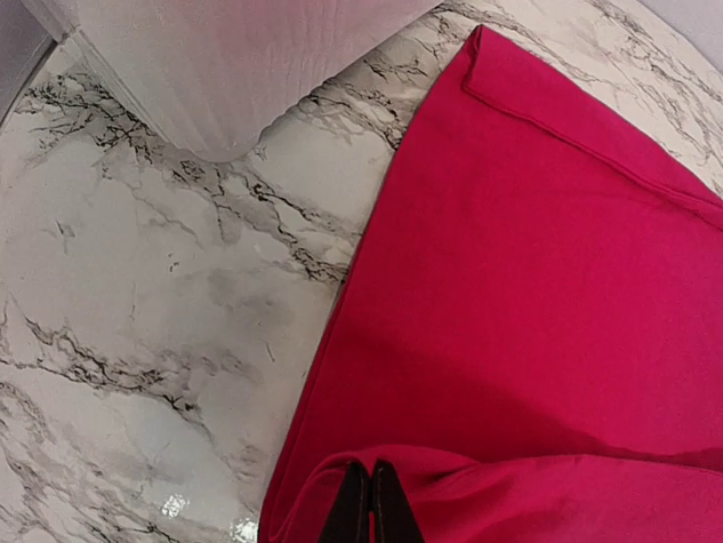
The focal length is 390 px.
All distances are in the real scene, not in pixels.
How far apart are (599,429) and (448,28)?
257 mm

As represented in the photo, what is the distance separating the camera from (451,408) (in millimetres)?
164

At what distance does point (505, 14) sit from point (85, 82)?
27.9cm

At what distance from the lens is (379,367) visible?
6.36 inches

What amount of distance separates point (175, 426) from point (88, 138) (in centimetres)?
15.3

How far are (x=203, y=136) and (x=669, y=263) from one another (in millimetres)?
279

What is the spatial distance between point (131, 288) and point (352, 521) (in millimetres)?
142

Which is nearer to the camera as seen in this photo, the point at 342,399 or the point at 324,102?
the point at 342,399

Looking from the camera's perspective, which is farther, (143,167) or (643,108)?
(643,108)

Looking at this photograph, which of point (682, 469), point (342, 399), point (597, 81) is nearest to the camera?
point (342, 399)

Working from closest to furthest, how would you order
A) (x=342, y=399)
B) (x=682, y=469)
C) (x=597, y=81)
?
1. (x=342, y=399)
2. (x=682, y=469)
3. (x=597, y=81)

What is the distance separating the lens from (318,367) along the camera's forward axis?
0.523 feet

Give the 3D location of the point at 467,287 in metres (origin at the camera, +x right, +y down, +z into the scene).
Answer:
(0.050, 0.007, 0.175)

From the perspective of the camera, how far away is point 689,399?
188 millimetres

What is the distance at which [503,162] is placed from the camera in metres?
0.190

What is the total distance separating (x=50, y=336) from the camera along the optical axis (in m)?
0.143

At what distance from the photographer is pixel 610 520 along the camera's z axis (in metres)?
0.166

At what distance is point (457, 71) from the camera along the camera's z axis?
194 mm

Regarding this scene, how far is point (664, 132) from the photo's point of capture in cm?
23.1

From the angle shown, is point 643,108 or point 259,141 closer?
point 259,141

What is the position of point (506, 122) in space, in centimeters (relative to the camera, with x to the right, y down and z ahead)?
(8.1, -8.4, 19.6)

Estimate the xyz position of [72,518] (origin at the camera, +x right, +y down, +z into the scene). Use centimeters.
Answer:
(-14.5, 12.1, 12.7)

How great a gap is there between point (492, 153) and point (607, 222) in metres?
0.083
